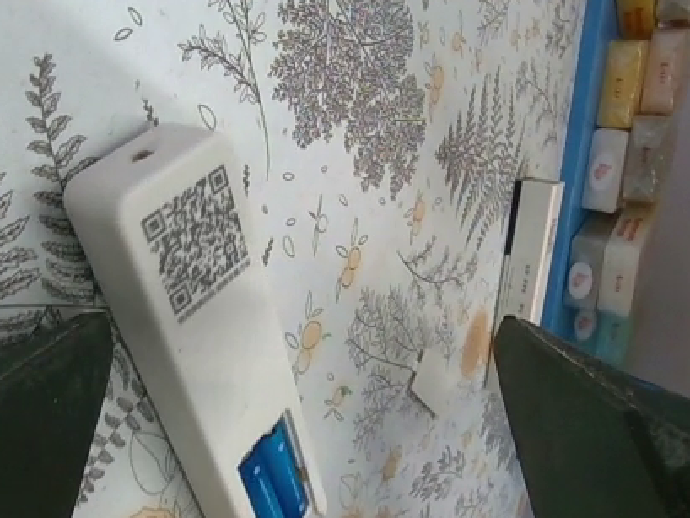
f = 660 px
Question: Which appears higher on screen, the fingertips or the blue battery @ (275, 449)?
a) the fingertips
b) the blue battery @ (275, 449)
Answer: a)

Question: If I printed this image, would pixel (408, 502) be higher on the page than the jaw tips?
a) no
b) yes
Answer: a)

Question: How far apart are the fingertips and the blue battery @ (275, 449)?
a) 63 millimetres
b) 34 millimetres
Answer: a)

